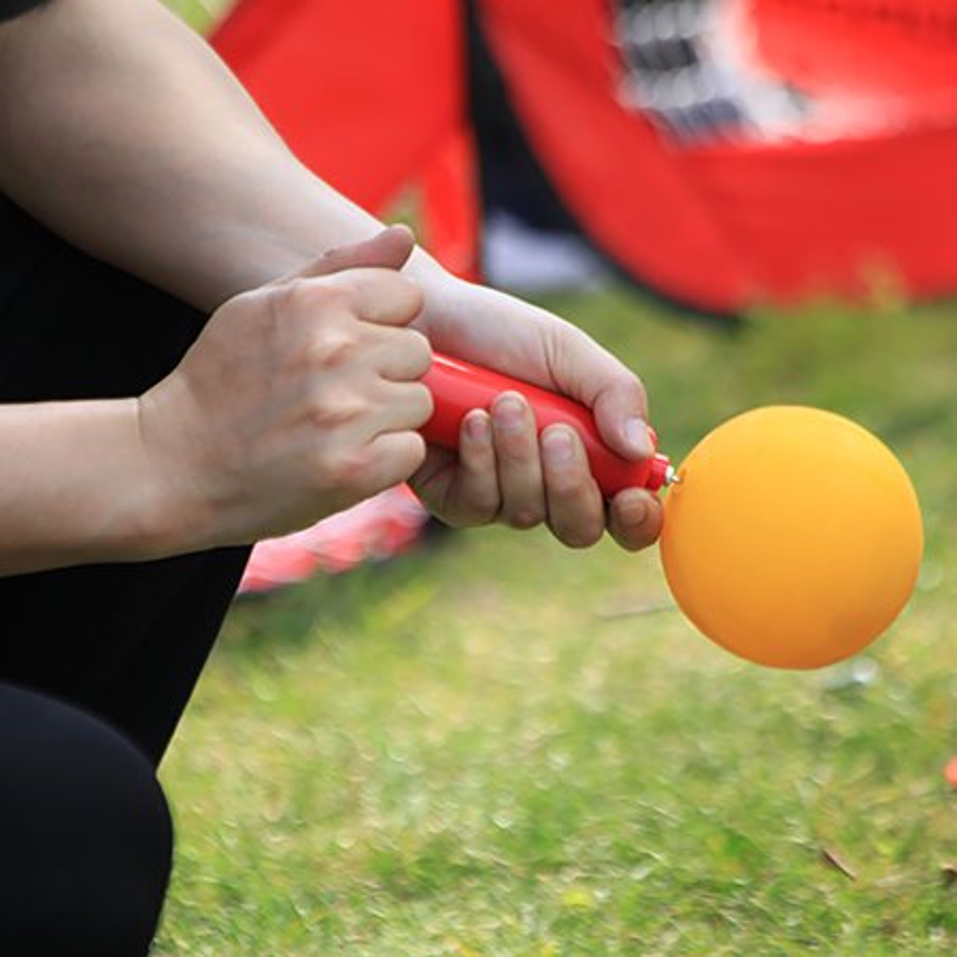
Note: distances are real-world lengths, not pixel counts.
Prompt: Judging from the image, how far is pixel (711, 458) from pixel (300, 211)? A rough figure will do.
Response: 0.2 meters

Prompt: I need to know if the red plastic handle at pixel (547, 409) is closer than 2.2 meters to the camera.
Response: Yes

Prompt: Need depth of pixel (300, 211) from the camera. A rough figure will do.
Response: 1.4 meters

